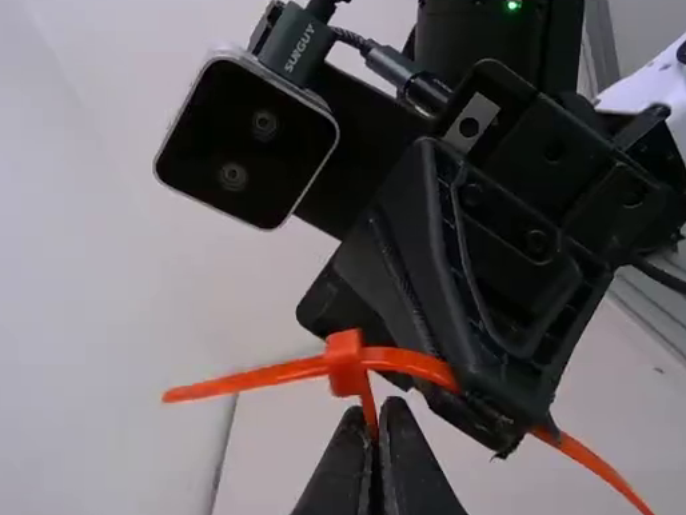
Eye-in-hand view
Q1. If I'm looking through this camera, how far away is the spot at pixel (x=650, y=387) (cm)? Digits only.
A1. 64.3

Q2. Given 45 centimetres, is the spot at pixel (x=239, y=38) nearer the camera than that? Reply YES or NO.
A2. NO

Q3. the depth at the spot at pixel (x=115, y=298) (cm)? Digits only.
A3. 75.3

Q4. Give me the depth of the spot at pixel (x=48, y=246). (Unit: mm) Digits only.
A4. 654

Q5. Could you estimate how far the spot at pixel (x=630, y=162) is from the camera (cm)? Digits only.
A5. 14.1

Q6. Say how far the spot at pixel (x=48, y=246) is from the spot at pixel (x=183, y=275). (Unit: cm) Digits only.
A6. 30.0

